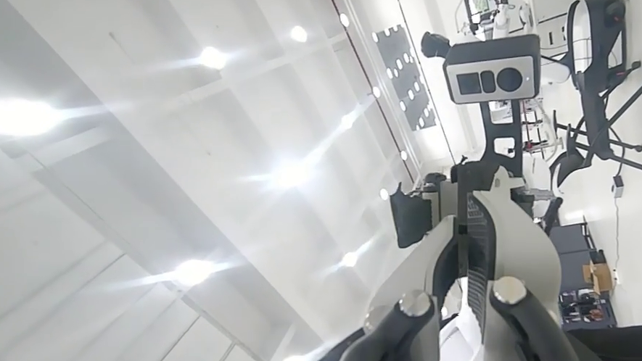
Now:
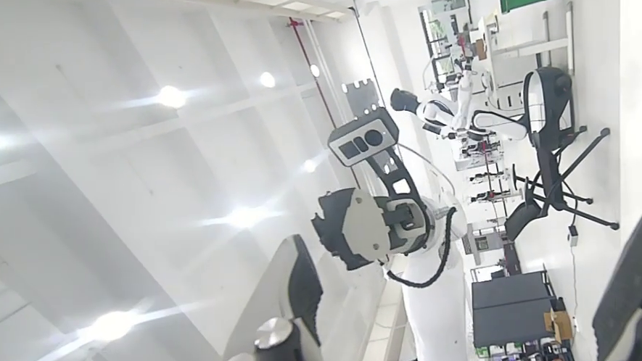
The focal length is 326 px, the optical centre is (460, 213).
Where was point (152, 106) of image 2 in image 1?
[197, 68]
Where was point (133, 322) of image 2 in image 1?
[210, 271]
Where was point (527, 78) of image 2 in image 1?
[572, 8]
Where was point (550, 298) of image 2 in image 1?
[589, 250]
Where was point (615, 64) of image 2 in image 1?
out of view
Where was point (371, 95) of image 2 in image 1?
[401, 43]
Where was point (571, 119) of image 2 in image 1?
[623, 55]
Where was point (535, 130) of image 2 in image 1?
[579, 70]
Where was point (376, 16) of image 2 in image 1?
out of view
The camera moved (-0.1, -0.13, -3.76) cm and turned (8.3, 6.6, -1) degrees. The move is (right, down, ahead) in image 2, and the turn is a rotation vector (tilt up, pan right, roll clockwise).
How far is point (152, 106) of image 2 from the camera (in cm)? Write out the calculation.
Match in image 1: (197, 68)
Lens distortion: small
Corrected for the turn = (197, 68) rotated by (-8.3, -6.6, 1) degrees = (149, 105)
Shift in x = 149 - 152 = -3 px, too small to triangulate
Estimated depth ≈ 382.1 cm
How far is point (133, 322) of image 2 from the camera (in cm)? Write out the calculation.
Match in image 1: (210, 271)
Lens distortion: small
Corrected for the turn = (210, 271) rotated by (-8.3, -6.6, 1) degrees = (131, 325)
Shift in y = 325 - 322 = 3 px, too small to triangulate
Estimated depth ≈ 325.8 cm
